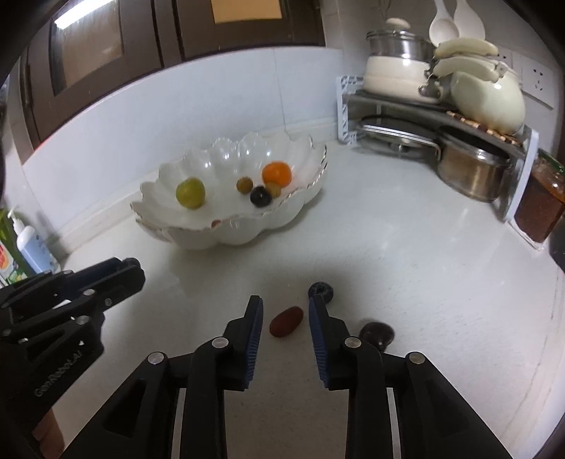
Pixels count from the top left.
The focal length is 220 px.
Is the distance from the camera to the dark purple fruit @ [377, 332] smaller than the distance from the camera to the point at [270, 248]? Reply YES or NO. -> YES.
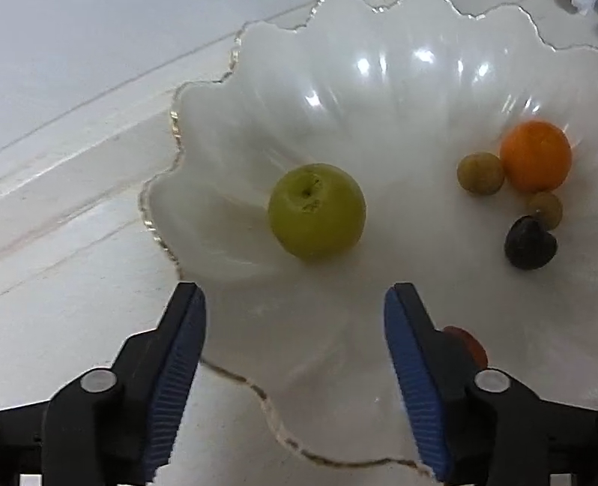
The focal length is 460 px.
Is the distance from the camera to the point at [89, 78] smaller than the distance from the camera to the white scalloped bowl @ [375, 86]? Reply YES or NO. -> YES.
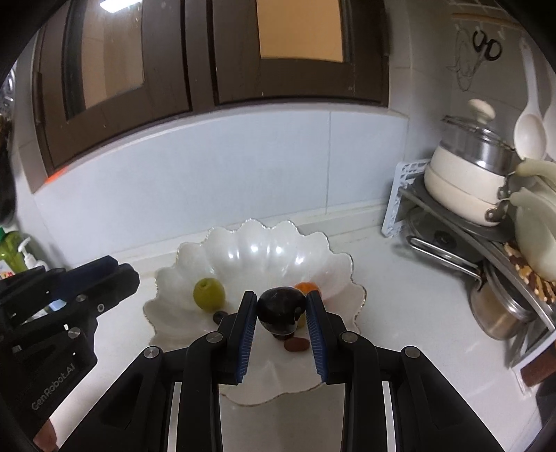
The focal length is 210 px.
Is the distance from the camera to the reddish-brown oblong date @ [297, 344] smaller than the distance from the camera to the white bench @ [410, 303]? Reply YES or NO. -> YES.
